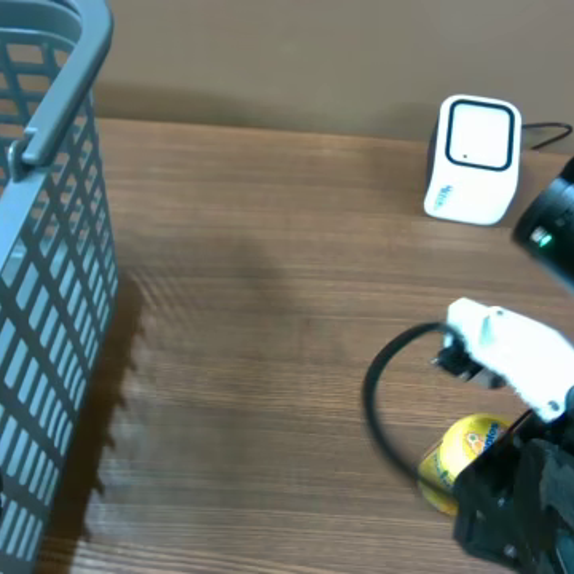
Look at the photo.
Question: The can, left of the hand or right of it?
Answer: Right

